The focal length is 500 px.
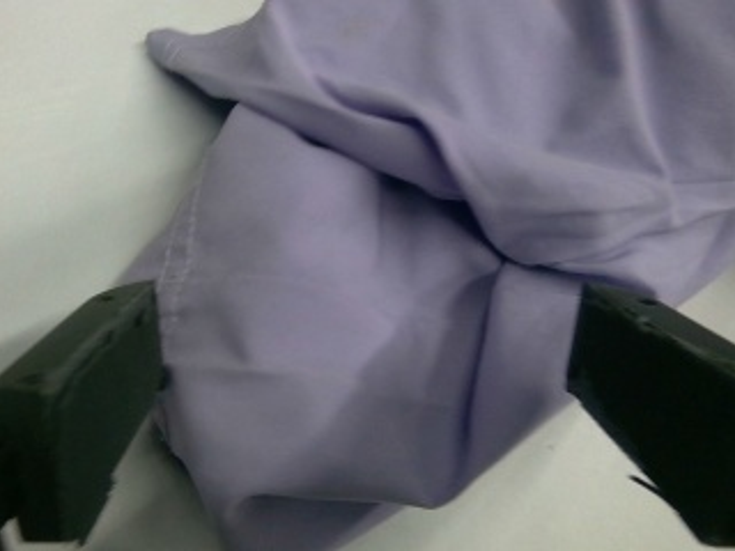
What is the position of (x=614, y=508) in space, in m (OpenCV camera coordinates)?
(0.074, 0.071, 0.157)

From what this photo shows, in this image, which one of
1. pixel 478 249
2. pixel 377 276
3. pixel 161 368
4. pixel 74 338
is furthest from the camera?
pixel 478 249

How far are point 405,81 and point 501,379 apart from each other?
3.60 inches

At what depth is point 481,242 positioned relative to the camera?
0.493ft

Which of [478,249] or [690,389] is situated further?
[478,249]

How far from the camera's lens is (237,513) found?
8.8cm

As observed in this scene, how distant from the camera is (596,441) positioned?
0.17 m

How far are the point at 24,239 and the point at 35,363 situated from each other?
0.225 ft

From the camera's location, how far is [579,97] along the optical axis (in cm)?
17.2

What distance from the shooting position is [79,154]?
5.16 inches

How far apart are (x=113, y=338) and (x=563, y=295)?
0.373ft

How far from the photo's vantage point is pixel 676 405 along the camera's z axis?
0.08m

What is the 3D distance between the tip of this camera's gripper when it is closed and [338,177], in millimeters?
38

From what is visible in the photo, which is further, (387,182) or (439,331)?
(387,182)

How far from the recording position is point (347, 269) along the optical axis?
116 mm

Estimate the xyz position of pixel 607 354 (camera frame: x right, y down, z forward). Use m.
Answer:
(0.042, 0.014, 0.092)

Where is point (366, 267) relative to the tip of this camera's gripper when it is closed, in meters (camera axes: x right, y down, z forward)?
(0.001, -0.009, 0.009)

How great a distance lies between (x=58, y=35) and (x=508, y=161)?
142 millimetres

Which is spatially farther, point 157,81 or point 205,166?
point 157,81

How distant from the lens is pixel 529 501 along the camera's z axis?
0.474 ft

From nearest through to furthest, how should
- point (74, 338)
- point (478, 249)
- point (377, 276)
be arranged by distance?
point (74, 338) < point (377, 276) < point (478, 249)

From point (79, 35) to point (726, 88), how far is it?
213 millimetres

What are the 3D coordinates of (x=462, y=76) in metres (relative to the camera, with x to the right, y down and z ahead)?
(0.029, -0.062, 0.158)

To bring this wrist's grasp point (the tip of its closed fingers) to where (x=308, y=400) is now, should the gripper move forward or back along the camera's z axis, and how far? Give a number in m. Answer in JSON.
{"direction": "back", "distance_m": 0.020}

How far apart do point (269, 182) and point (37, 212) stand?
60 millimetres

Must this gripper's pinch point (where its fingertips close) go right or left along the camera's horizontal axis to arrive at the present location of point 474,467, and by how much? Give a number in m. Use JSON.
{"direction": "right", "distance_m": 0.023}

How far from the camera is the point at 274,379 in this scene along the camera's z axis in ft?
0.30
